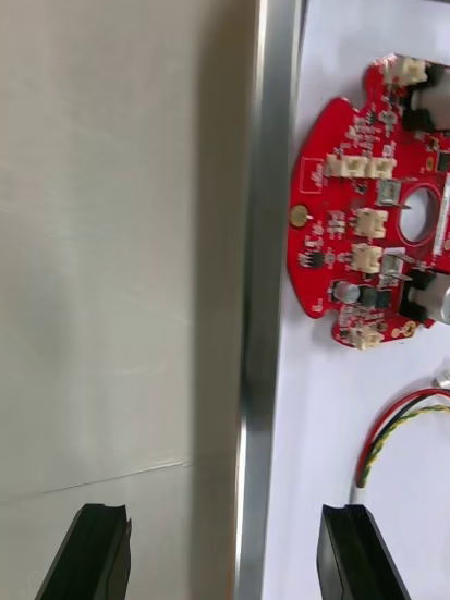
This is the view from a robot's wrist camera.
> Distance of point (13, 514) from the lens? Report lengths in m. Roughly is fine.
0.14 metres
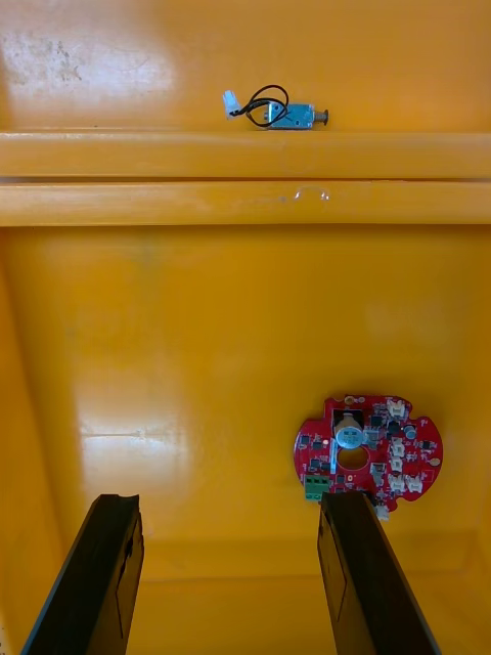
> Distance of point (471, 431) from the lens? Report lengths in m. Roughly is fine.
0.26 metres
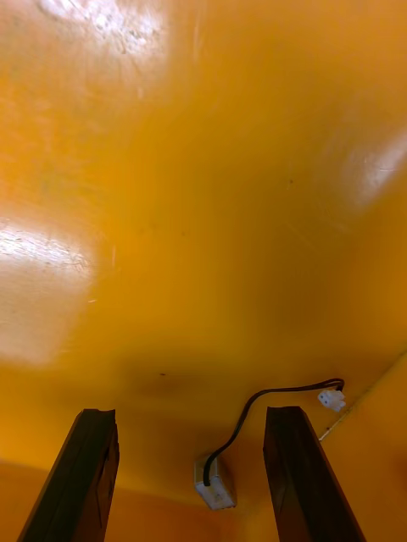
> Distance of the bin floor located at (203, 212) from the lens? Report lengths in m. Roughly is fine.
0.08 metres
